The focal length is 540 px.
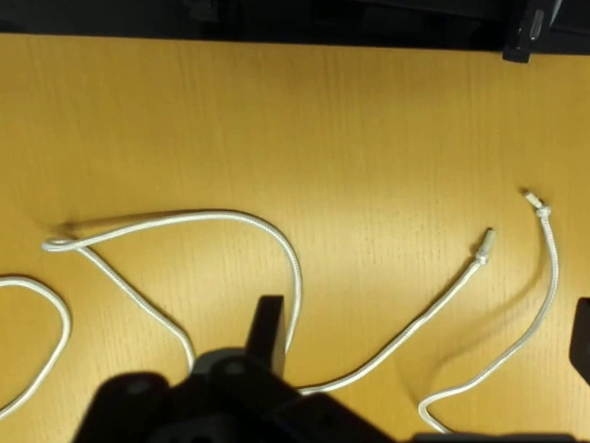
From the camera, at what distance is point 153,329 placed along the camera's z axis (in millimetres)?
444

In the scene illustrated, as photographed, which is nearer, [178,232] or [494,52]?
[494,52]

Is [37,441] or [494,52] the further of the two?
[37,441]

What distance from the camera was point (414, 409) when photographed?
448mm

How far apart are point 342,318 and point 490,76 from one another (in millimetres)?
219

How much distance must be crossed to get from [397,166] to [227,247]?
14.7 centimetres

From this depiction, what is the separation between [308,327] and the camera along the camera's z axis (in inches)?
17.25

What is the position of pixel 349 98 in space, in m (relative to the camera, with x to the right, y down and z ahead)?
(0.041, -0.092, 0.403)

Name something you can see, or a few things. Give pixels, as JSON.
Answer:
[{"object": "white ropes", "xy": [410, 331]}]

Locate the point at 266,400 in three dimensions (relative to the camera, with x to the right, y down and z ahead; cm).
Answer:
(-0.5, 3.4, 10.2)

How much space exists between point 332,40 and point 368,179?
0.362 feet

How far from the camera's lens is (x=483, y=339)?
434mm

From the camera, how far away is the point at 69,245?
430 millimetres

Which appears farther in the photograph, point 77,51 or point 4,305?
point 4,305

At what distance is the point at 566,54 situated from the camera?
1.284 ft

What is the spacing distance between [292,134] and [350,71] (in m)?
0.063

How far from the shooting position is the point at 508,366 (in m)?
0.437

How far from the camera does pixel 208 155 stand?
416mm
